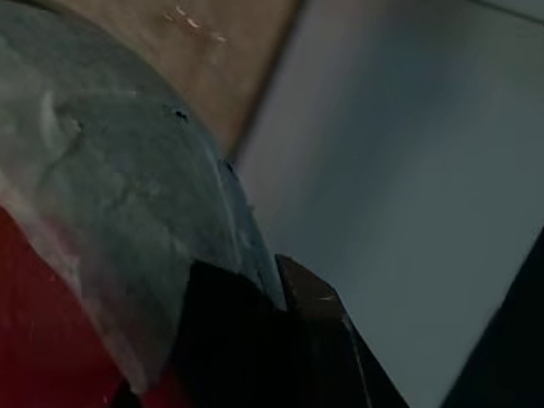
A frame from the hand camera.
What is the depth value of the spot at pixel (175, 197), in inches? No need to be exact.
3 in.
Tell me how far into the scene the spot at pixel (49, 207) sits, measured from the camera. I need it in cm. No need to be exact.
The spot at pixel (49, 207) sits about 5 cm away.
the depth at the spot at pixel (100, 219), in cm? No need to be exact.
6 cm or so.
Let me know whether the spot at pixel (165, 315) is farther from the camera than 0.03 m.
yes
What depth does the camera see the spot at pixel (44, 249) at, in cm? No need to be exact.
6 cm.
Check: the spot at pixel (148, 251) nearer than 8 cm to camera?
yes
